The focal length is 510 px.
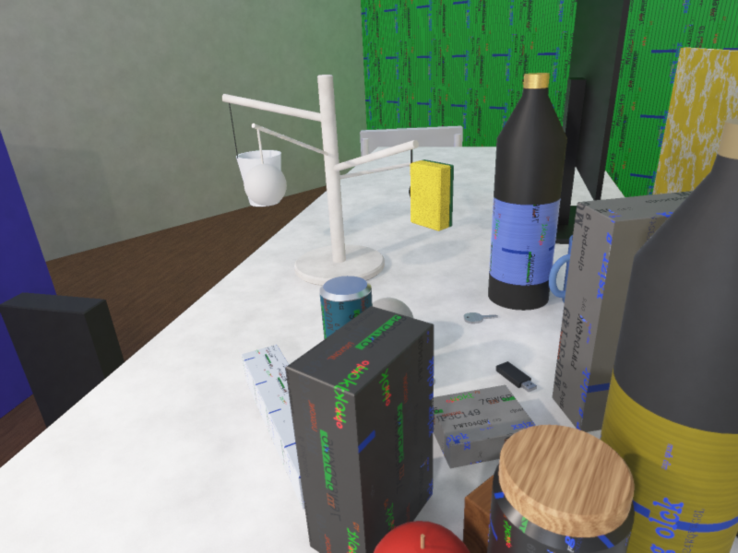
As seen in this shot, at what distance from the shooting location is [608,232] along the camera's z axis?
41.2 centimetres

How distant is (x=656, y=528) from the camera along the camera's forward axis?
1.027 feet

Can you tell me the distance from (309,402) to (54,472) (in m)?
0.321

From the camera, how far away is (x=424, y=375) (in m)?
0.370

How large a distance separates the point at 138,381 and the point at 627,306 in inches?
21.22

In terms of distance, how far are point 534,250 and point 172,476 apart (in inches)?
19.98

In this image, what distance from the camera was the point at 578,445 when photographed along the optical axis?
0.933ft

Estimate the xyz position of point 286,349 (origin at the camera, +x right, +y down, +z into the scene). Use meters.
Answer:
(-0.107, 0.095, 0.655)

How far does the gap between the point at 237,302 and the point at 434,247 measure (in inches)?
15.04

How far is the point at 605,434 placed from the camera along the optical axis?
33.6cm

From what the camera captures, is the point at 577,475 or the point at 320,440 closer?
the point at 577,475

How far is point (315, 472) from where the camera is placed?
1.147 ft

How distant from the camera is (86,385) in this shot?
63.58 inches

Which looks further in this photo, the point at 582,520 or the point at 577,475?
the point at 577,475

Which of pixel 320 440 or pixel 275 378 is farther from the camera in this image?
pixel 275 378

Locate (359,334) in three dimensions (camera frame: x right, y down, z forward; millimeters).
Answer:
(-7, 41, 356)

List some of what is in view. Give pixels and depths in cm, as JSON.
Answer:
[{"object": "box", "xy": [364, 429], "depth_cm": 31.2}, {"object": "jar", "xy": [560, 494], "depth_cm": 25.5}, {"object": "bottle", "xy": [526, 199], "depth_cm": 65.3}, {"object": "ball", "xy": [265, 184], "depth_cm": 66.0}]

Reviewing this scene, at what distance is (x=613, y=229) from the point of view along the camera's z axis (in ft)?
1.328
